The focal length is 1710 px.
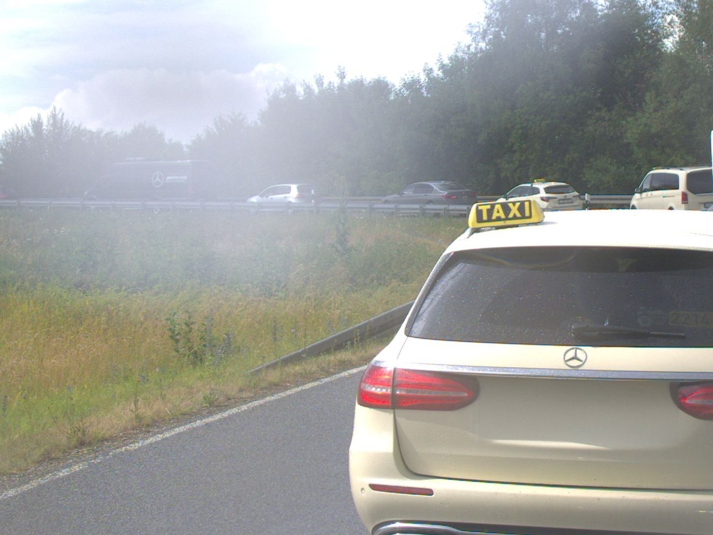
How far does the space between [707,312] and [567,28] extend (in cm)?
7305

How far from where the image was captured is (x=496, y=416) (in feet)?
18.7

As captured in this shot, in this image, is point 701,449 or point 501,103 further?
point 501,103

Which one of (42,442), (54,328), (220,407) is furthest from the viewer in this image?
(54,328)

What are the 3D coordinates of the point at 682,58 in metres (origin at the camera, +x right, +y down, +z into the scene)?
(13.84, -8.81, 72.38)

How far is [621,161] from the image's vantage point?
71.0 m

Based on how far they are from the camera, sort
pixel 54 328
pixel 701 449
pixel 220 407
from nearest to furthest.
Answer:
pixel 701 449, pixel 220 407, pixel 54 328

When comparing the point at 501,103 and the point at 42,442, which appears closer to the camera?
the point at 42,442

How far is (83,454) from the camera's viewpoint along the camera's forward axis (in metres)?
10.5

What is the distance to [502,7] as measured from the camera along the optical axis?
78.3 m

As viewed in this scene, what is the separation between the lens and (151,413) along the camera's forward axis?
12121mm

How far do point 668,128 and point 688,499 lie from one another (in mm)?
64993

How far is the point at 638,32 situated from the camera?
252ft

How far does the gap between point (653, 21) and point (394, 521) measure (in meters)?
73.8

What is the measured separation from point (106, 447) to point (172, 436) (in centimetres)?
78

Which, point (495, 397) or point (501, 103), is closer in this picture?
point (495, 397)

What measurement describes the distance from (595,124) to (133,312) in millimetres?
56088

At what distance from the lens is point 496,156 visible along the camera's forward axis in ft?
253

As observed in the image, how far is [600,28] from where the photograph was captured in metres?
76.4

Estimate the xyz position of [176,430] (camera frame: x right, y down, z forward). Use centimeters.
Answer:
(-122, 109, 1156)

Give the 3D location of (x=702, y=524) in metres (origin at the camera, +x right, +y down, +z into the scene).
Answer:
(1.11, 0.82, 5.50)

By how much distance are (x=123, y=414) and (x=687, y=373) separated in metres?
7.50

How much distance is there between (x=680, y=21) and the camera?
79.3m
